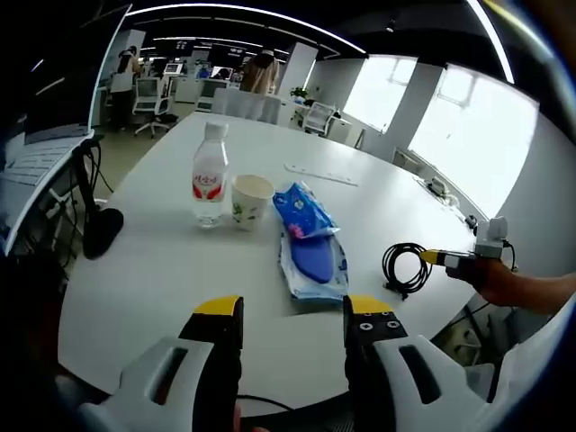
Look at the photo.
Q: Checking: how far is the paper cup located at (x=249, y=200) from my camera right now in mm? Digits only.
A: 284
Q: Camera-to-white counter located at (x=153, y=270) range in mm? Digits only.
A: 205
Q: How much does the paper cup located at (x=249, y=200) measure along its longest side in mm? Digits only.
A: 98
